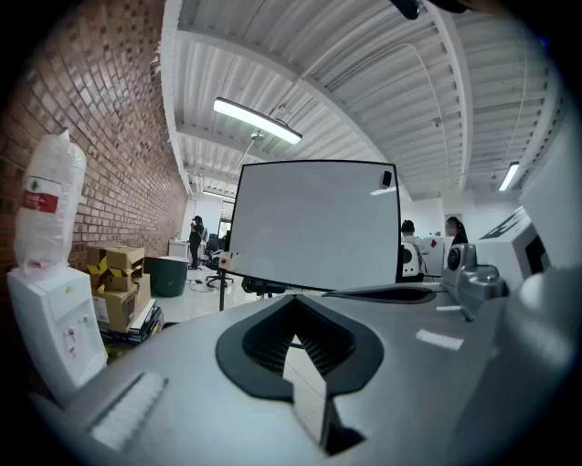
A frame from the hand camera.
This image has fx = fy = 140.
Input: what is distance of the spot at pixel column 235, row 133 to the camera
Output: Looks like 217.8 centimetres.
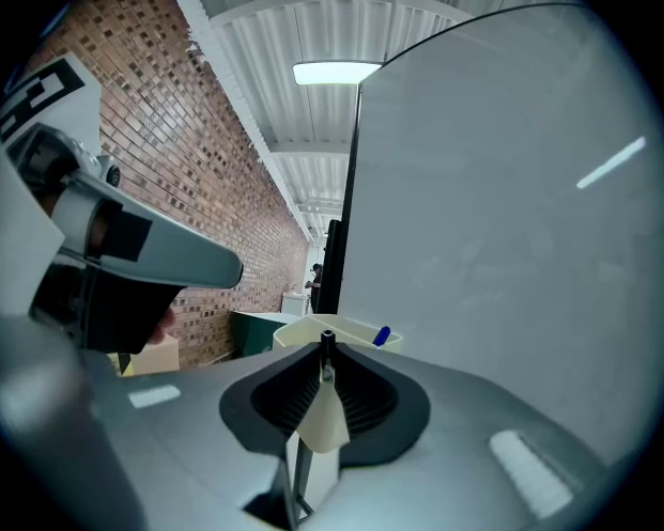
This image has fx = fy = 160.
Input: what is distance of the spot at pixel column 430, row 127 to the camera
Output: Looks like 17.9 centimetres.
